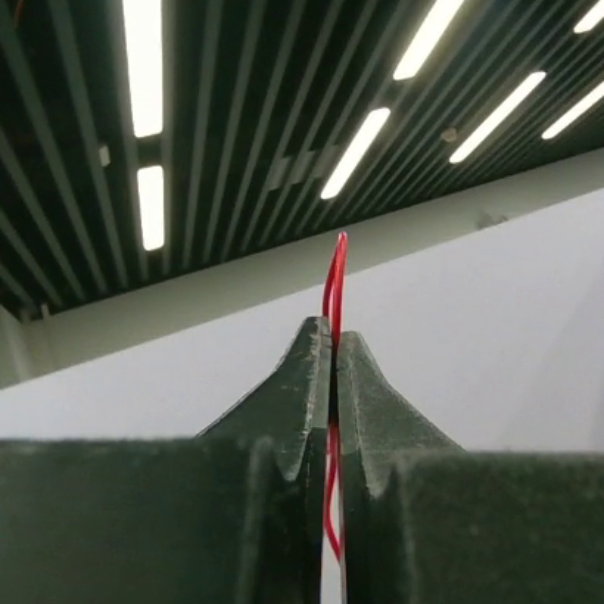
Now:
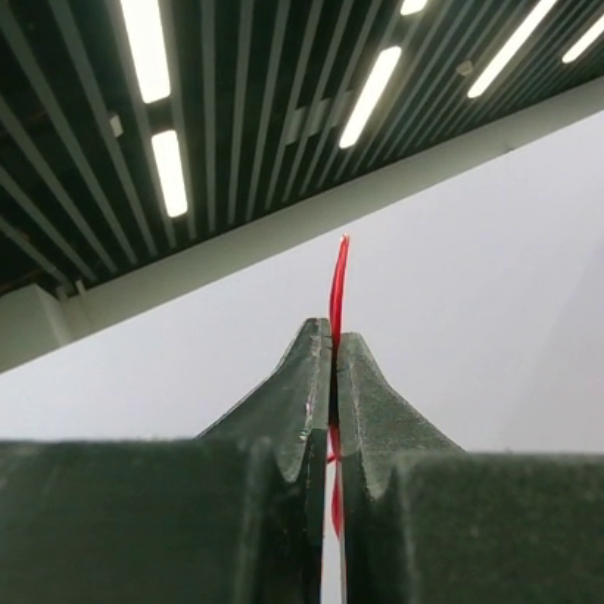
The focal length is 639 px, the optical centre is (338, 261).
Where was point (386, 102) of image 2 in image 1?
[371, 159]
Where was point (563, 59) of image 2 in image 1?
[542, 135]
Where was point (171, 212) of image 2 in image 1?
[147, 245]
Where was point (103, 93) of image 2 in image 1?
[96, 123]
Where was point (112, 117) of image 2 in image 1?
[102, 147]
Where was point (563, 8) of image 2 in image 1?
[546, 88]
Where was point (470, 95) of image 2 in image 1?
[452, 160]
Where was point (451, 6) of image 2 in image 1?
[441, 76]
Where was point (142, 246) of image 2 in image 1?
[113, 276]
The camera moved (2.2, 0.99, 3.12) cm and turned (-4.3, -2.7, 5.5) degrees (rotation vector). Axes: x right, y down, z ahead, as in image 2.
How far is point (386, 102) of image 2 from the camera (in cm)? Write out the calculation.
In image 1: (371, 159)
Lens distortion: small
With the camera's turn undone = (371, 159) rotated by (4.3, 2.7, -5.5) degrees = (390, 105)
Shift in x = 390 − 386 = 4 px, too small to triangulate
Depth ≈ 342.0 cm
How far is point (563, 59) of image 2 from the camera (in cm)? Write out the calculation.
In image 1: (542, 135)
Lens distortion: small
With the camera's turn undone = (542, 135) rotated by (4.3, 2.7, -5.5) degrees = (564, 61)
Shift in y = 61 − 59 = 2 px, too small to triangulate
Depth ≈ 381.7 cm
